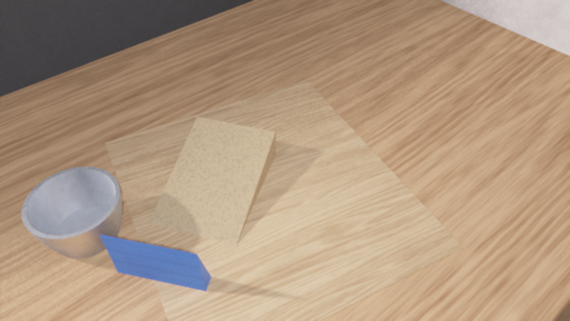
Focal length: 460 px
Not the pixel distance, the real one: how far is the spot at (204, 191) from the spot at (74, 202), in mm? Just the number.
156
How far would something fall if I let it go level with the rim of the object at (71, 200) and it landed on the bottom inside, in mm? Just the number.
54
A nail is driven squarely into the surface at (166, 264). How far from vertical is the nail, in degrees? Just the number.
90
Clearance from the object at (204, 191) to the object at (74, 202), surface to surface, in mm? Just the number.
31
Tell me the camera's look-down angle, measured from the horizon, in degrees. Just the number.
45
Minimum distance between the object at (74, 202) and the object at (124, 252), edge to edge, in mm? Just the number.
21
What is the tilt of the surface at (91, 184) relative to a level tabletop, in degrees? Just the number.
78
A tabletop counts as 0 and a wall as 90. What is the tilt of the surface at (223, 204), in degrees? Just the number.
15
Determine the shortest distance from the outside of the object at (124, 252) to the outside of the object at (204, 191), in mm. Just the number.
46
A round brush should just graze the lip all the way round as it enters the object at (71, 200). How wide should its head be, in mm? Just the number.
93
